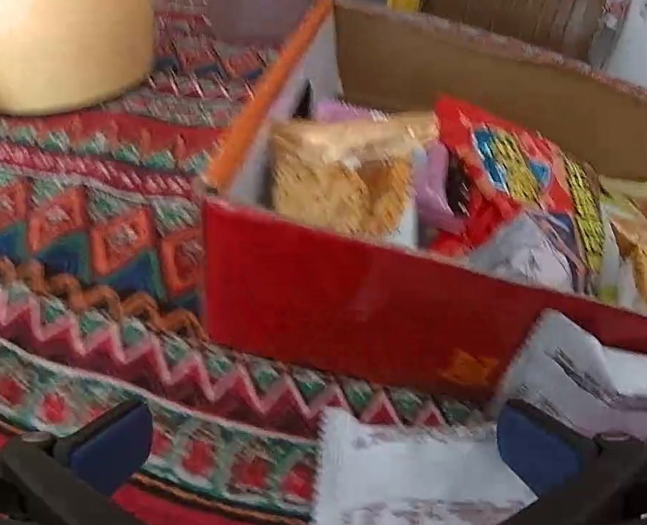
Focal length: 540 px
Q: What's farther from the viewpoint: the spot at [200, 50] or the spot at [77, 277]?
A: spot at [200, 50]
Q: Give me the depth of the spot at [223, 282]. Use inches. No need to be exact.
A: 7
Q: From where the camera stands, is the spot at [457, 92] or the spot at [493, 232] closer?
A: spot at [493, 232]
Q: Please compute the straight-line distance between the spot at [223, 282] and the spot at [457, 92]. Use inches. No need to be exact.
A: 9
Q: Between the spot at [199, 300] and the spot at [232, 445], which is further from where the shot was taken?
A: spot at [199, 300]
